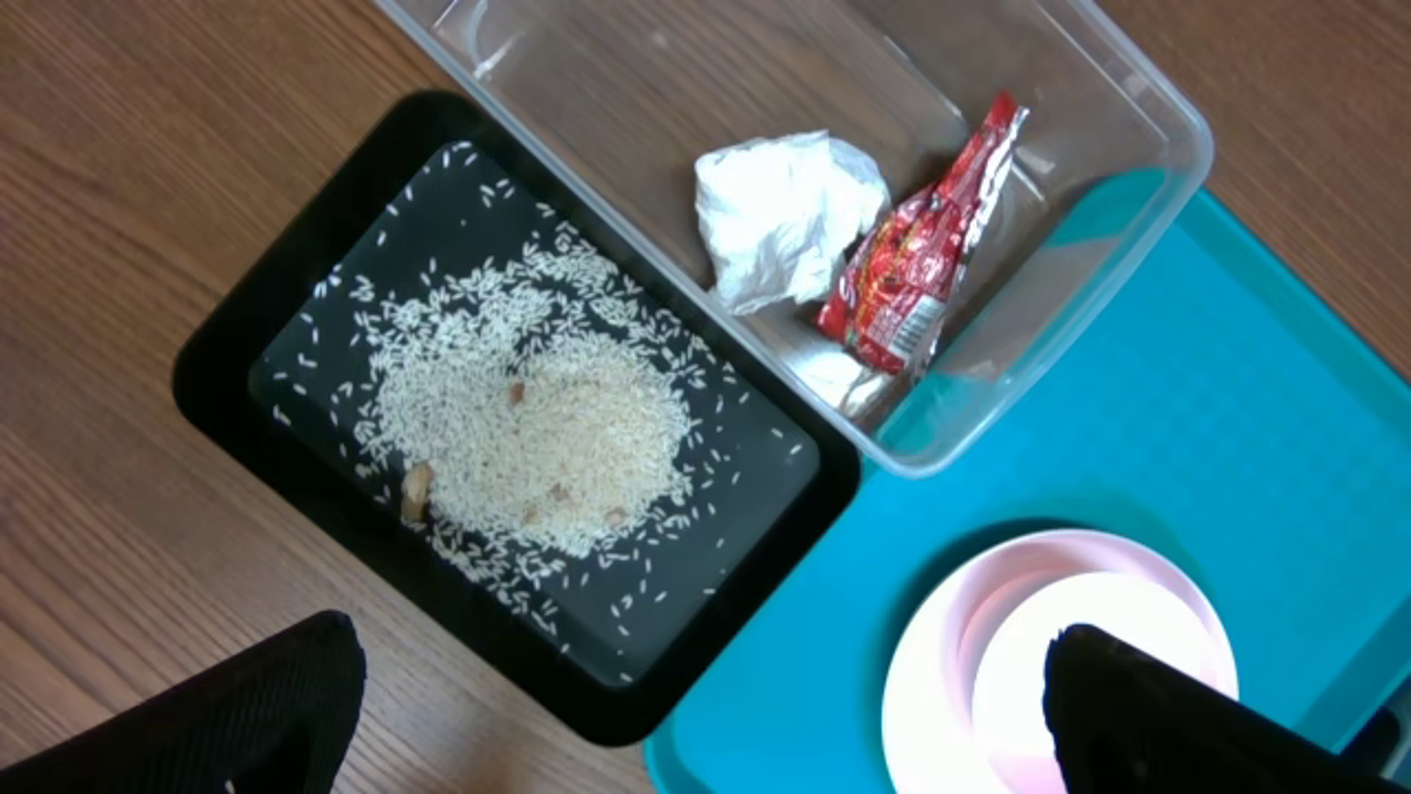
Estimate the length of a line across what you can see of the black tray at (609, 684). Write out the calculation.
Physical span ≈ 27.6 cm
Edge pixels: (291, 227), (742, 622)
Span in the image = √((742 - 291)² + (622 - 227)²) = 600 px
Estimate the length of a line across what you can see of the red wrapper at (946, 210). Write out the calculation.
Physical span ≈ 13.4 cm
Edge pixels: (860, 361), (1010, 98)
Span in the image = √((1010 - 860)² + (361 - 98)²) = 303 px
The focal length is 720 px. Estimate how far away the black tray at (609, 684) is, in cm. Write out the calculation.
Distance = focal length · physical span / span in the image = 720 · 27.6 / 600 = 33.1 cm
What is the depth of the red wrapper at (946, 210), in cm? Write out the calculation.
Distance = focal length · physical span / span in the image = 720 · 13.4 / 303 = 31.8 cm
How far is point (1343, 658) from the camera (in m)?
0.388
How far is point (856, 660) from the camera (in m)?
0.372
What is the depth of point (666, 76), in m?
0.355
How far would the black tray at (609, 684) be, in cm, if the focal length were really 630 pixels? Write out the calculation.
Distance = focal length · physical span / span in the image = 630 · 27.6 / 600 = 29.0 cm
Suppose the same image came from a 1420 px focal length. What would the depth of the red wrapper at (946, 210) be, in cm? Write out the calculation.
Distance = focal length · physical span / span in the image = 1420 · 13.4 / 303 = 62.8 cm
